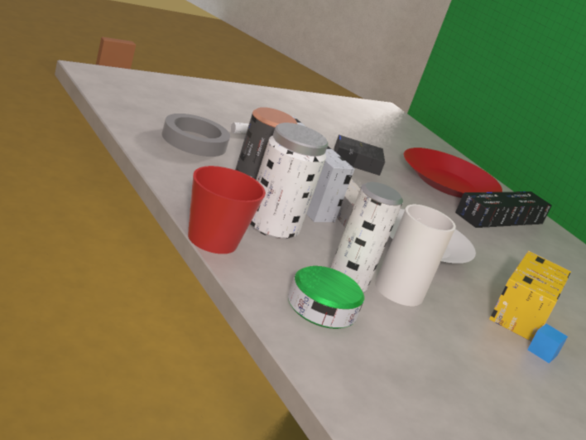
1. Estimate how far from the lens the box at pixel x=530, y=296 is.
[a] 0.56m
[b] 1.86m
[c] 1.02m
[c]
2. Now find how far the box at pixel x=530, y=296 is from pixel x=173, y=261.
[a] 1.11m
[b] 3.21m
[c] 1.89m
[d] 5.48m
[c]
3. Can you tell how far pixel x=457, y=173 is from the camera?
[a] 1.52m
[b] 1.00m
[a]
4. Is pixel x=492, y=220 less than 0.9m away from where the picture was taken?
[a] Yes
[b] No
[b]
5. Need depth of pixel x=530, y=258 from the camera.
[a] 3.09m
[b] 1.11m
[c] 0.66m
[d] 1.85m
[b]
6. Give the depth of pixel x=516, y=176 relative to the camera.
[a] 1.63m
[b] 3.36m
[c] 6.94m
[d] 14.30m
[a]
7. Can you tell how far pixel x=173, y=261 is from the camera?
[a] 5.22m
[b] 2.76m
[b]
8. I'd like to know which is nearer the camera: pixel x=461, y=204 or pixel x=453, y=355.
[a] pixel x=453, y=355
[b] pixel x=461, y=204
[a]
